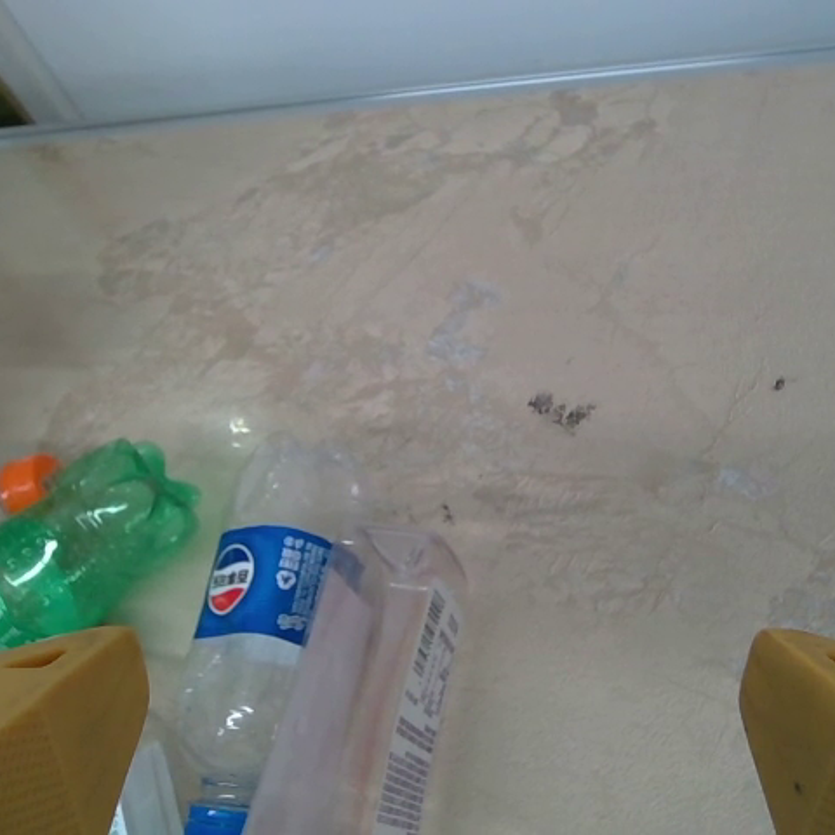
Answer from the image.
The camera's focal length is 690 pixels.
Q1. Am I to the right of the green bottle at (x=42, y=548), meaning I should slide left?
Options: Yes | No
A1. Yes

Q2. What's the approach distance from the fingertips to the blue-labelled bottle at (x=242, y=609)?
Options: 12.1cm | 4.0cm | 2.3cm | 7.0cm
A2. 12.1cm

Q3. i need the depth for the green bottle at (x=42, y=548)
Options: 28.2cm | 60.6cm | 130.2cm
A3. 28.2cm

